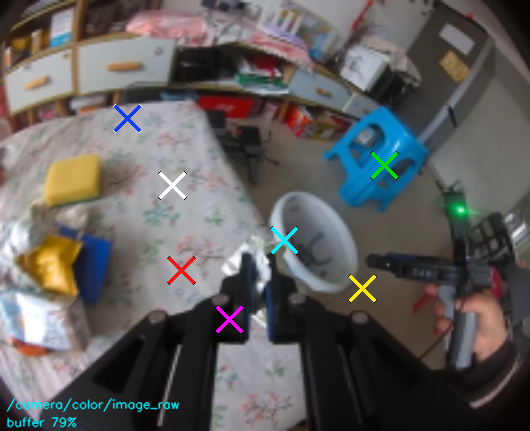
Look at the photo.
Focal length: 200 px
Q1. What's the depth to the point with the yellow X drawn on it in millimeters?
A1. around 688mm

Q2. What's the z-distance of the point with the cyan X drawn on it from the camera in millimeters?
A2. around 273mm

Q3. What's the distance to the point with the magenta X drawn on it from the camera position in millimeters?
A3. around 67mm

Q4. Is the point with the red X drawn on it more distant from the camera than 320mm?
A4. no

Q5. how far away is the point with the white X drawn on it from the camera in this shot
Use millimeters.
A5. around 264mm

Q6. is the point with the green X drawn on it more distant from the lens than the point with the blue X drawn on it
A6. yes

